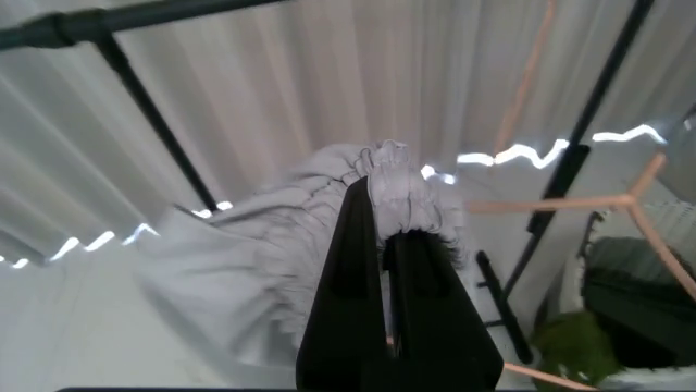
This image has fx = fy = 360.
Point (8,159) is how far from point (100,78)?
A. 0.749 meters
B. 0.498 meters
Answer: B
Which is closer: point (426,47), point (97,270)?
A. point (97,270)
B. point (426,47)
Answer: B
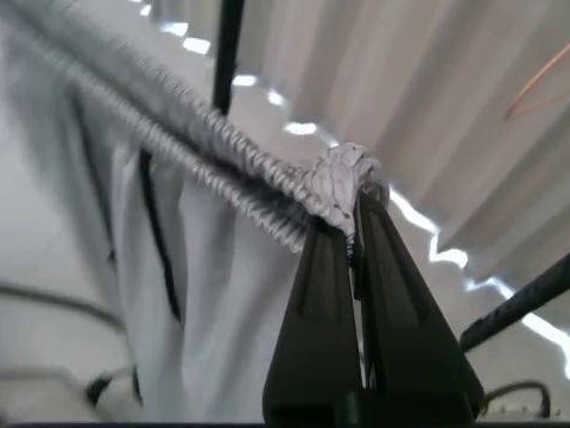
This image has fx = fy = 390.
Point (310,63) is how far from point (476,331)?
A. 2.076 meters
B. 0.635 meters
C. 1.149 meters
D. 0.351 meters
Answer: C
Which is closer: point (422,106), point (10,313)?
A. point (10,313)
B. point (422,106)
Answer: A
